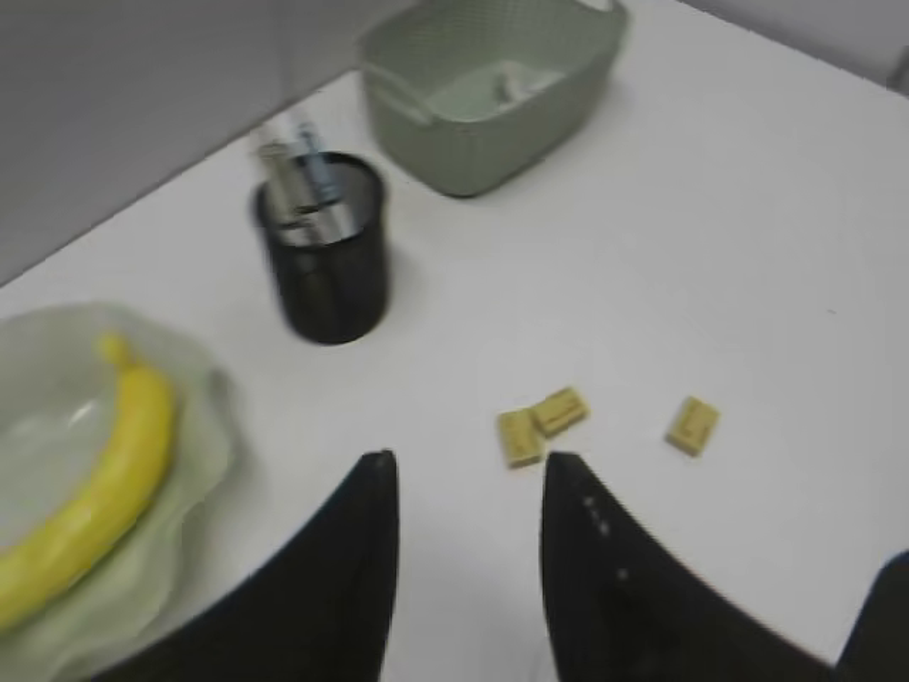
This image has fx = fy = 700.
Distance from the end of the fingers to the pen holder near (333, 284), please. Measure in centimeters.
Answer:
Around 32.4 cm, I'd say.
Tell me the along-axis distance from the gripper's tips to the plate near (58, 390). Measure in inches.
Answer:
Approximately 11.6 in.
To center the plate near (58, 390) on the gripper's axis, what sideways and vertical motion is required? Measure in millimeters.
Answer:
Shift 253 mm left and 127 mm down.
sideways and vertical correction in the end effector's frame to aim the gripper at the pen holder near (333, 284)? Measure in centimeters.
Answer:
Move 8.0 cm left and 6.1 cm down.
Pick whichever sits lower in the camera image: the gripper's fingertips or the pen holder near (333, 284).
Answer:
In the camera image, the gripper's fingertips appear lower than the pen holder near (333, 284).
